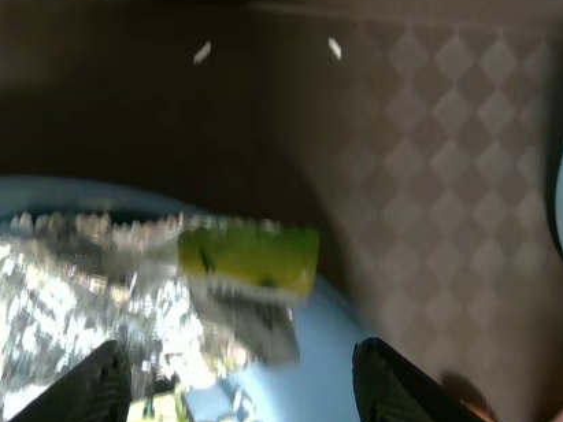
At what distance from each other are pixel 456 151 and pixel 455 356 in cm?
7.6

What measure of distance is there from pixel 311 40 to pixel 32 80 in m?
0.09

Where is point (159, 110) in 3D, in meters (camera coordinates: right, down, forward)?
(-0.037, -0.031, 0.132)

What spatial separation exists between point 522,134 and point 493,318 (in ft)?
0.23

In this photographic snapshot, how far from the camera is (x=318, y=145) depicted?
0.15m

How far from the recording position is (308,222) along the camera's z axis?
0.490 ft

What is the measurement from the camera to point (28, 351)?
10.6 cm

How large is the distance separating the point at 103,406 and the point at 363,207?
104 mm

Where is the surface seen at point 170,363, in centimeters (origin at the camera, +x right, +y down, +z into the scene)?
(-2.7, 3.7, 10.7)

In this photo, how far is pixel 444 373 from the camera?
6.70 inches

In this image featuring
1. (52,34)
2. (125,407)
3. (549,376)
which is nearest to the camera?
(125,407)

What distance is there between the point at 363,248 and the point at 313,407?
2.12 inches

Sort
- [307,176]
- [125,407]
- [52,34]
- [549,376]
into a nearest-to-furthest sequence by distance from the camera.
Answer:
1. [125,407]
2. [52,34]
3. [307,176]
4. [549,376]

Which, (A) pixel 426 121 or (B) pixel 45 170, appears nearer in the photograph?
(B) pixel 45 170

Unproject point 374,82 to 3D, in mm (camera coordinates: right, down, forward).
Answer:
(31, -43, 151)

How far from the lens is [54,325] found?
103 mm

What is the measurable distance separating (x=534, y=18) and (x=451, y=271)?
95 mm

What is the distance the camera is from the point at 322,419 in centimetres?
13.8

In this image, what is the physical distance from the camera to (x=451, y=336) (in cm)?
16.9

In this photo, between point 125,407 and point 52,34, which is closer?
point 125,407

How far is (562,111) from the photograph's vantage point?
0.17 meters

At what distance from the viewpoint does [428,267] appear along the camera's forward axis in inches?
6.44
